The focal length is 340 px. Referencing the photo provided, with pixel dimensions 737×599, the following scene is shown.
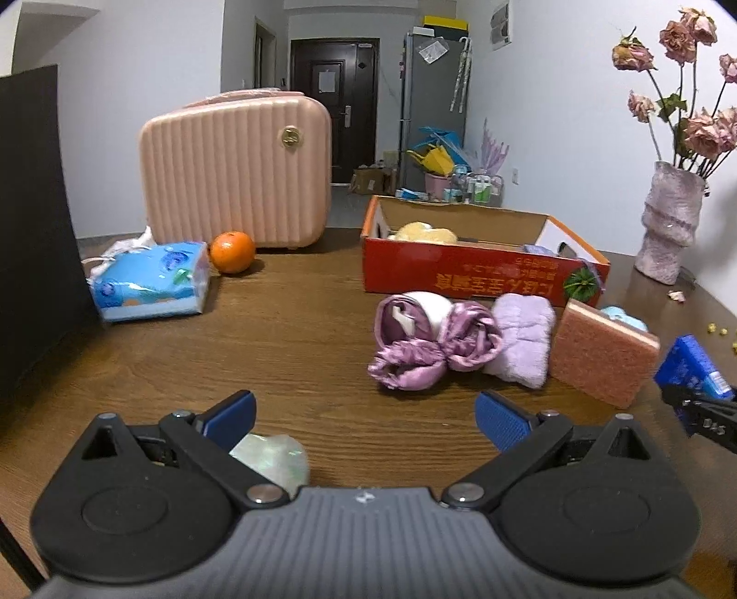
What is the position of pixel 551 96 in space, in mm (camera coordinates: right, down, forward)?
(877, -1009, 1241)

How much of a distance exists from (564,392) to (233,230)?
0.493 m

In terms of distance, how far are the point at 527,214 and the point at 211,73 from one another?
2661mm

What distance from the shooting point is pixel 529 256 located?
1.244 ft

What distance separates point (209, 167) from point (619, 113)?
1.251m

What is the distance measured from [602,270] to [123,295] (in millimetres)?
595

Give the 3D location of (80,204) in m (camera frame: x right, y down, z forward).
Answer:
(-2.867, -1.042, 2.437)

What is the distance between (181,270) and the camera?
350 millimetres

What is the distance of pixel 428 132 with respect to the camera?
251.5cm

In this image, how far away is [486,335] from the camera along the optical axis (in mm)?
271

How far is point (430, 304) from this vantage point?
1.120 ft

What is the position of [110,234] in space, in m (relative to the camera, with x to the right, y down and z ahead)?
(-2.524, -0.730, 2.647)

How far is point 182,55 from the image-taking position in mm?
1890

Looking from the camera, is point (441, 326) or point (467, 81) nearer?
point (441, 326)

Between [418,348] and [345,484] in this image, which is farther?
[418,348]

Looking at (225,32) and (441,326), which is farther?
(225,32)

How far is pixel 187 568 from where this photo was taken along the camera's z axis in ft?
0.117

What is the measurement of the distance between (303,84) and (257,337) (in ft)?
15.717

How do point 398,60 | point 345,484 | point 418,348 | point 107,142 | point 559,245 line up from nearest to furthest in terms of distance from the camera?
point 345,484 → point 418,348 → point 559,245 → point 107,142 → point 398,60

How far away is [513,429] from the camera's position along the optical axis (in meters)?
0.104

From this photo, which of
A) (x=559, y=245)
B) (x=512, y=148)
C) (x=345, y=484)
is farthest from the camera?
(x=512, y=148)

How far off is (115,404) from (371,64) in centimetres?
490.4

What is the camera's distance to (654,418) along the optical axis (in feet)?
0.776
